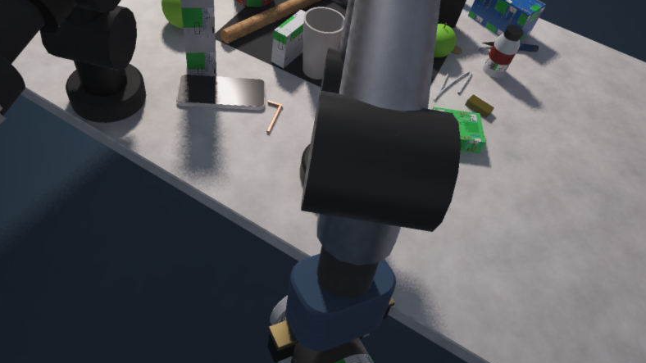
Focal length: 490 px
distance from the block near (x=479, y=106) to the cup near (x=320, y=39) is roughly 304 millimeters
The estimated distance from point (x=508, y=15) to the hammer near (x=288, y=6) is 434 millimeters.
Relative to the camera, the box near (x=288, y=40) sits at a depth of 819 millimeters.
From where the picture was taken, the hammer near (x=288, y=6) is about 931 millimeters away.
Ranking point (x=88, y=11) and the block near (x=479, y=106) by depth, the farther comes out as the block near (x=479, y=106).
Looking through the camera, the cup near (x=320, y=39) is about 777 millimeters away.
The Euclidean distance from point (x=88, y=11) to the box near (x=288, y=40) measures 318 millimeters.
